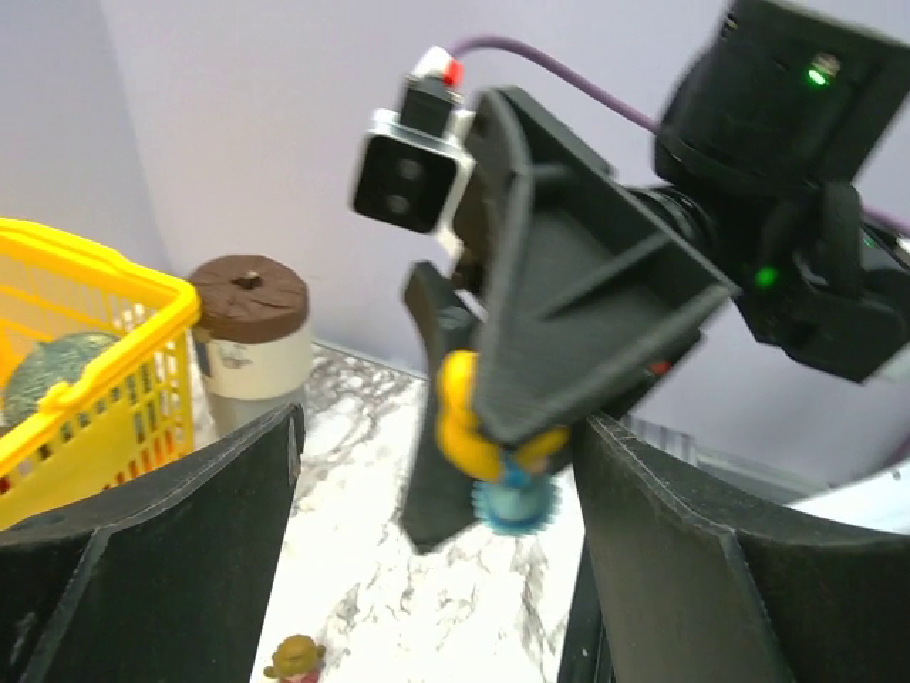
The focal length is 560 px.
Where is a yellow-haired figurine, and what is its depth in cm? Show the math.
Pixel: (299, 660)
Opposite edges: (272, 658), (323, 658)
Size in the image = 323 - 272 = 51 px
Real size ≈ 4.2 cm
Distance = focal length · real size / size in the image = 560 · 4.2 / 51 = 46.1 cm
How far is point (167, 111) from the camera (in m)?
0.72
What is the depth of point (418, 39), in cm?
57.3
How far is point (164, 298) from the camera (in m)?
0.49
